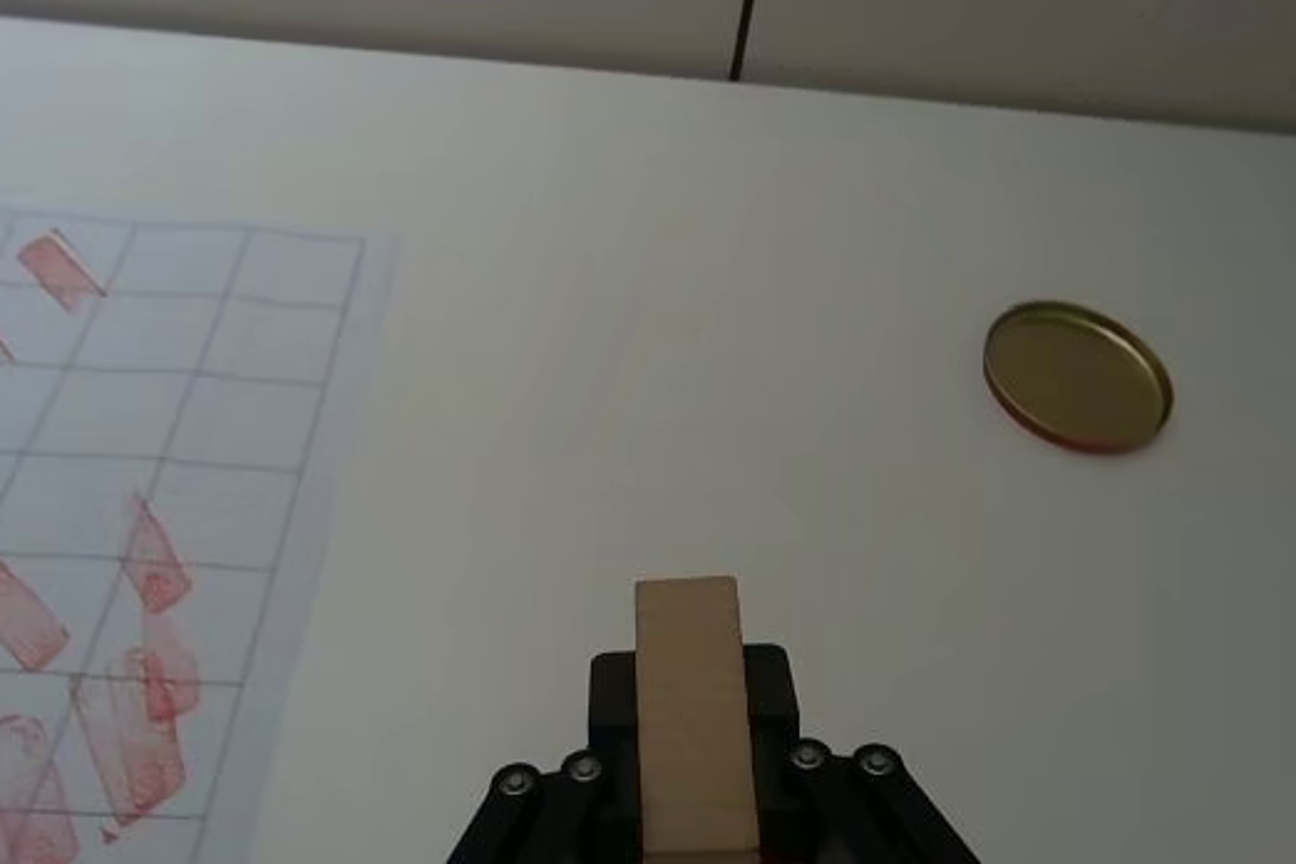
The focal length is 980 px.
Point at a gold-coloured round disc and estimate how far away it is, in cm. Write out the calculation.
Position in the image: (1071, 371)
Edge pixels: (990, 335), (1163, 422)
Size in the image = √((1163 − 990)² + (422 − 335)²) = 194 px
Actual size ≈ 6.4 cm
Distance from the camera = focal length × actual size / size in the image = 980 × 6.4 / 194 = 32.3 cm
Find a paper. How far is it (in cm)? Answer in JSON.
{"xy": [115, 403], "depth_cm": 29.0}
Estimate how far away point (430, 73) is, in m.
0.399
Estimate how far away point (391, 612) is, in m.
0.262
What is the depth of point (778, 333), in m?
0.338
